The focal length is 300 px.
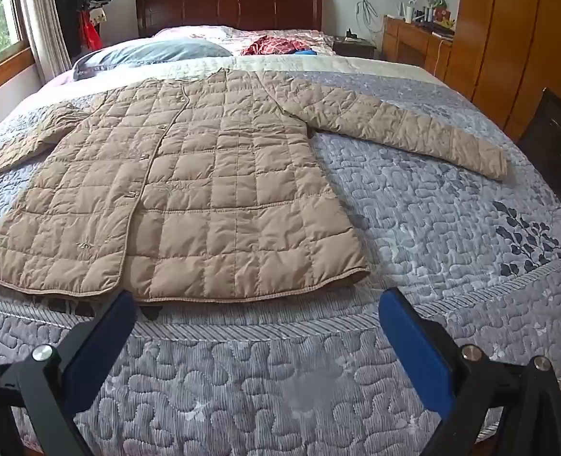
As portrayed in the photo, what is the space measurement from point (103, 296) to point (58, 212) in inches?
6.68

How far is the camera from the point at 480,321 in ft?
0.860

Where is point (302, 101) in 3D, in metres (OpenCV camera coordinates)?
(0.044, -0.233, 0.512)

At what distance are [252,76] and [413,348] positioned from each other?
2.169 ft

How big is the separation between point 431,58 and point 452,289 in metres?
2.394

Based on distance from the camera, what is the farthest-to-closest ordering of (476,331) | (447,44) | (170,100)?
(447,44)
(170,100)
(476,331)

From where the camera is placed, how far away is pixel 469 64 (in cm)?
148.6

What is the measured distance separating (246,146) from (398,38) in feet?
9.140

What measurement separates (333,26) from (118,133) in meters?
2.859

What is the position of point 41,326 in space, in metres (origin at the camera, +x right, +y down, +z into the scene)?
(-0.257, 0.115, 0.230)

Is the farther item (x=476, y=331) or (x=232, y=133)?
(x=232, y=133)

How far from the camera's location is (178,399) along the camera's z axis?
8.23 inches

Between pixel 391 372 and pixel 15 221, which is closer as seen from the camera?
pixel 391 372

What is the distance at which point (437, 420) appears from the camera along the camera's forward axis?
19.8 cm

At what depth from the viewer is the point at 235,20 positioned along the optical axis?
2.253 metres

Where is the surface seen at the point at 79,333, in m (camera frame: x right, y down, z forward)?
(-0.062, 0.035, 0.073)

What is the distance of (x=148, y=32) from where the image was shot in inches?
85.78

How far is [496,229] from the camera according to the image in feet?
1.146

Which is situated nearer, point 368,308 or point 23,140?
point 368,308

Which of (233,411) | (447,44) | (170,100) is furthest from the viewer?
(447,44)

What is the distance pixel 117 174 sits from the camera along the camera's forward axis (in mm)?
365

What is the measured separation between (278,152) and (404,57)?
8.817 ft

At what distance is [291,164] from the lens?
0.384m
